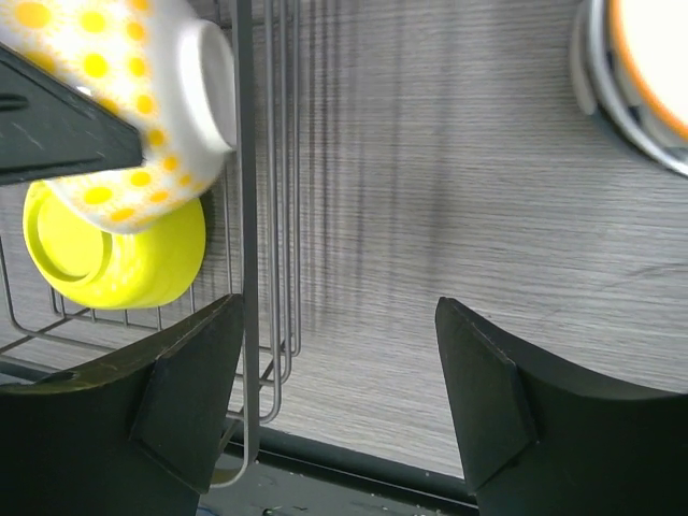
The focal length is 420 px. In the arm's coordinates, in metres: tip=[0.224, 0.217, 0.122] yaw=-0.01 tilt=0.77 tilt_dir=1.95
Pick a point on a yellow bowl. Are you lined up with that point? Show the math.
Yellow bowl: at (101, 269)
Where the gripper would land if lowered vertically: (404, 257)
Gap right in the picture ≈ -0.154 m
Gap up in the picture ≈ -0.004 m
Picture right, in the arm's axes = (cos(yaw), sin(yaw)) = (cos(-0.01), sin(-0.01)) = (1.000, -0.010)
Picture up, in the arm's axes = (-sin(yaw), cos(yaw)) = (0.010, 1.000)
Move = gap right × picture right + gap up × picture up = -0.154 × (1.000, -0.010) + (-0.004) × (0.010, 1.000) = (-0.154, -0.002) m
Target = tip + move = (0.224, 0.217) + (-0.154, -0.002) = (0.070, 0.215) m
Distance to move = √((-0.154)² + (-0.002)²) = 0.154 m
Lined up (within 0.02 m)? 0.154 ≥ 0.02, so no
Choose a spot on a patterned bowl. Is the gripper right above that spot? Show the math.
Patterned bowl: at (156, 63)
Where the gripper would land if lowered vertically: (404, 257)
Gap right in the picture ≈ -0.068 m
Gap up in the picture ≈ 0.086 m
Picture right, in the arm's axes = (cos(yaw), sin(yaw)) = (cos(-0.01), sin(-0.01)) = (1.000, -0.010)
Picture up, in the arm's axes = (-sin(yaw), cos(yaw)) = (0.010, 1.000)
Move = gap right × picture right + gap up × picture up = -0.068 × (1.000, -0.010) + 0.086 × (0.010, 1.000) = (-0.067, 0.087) m
Target = tip + move = (0.224, 0.217) + (-0.067, 0.087) = (0.157, 0.304) m
Distance to move = √((-0.067)² + 0.087²) = 0.110 m
Lined up (within 0.02 m)? 0.110 ≥ 0.02, so no
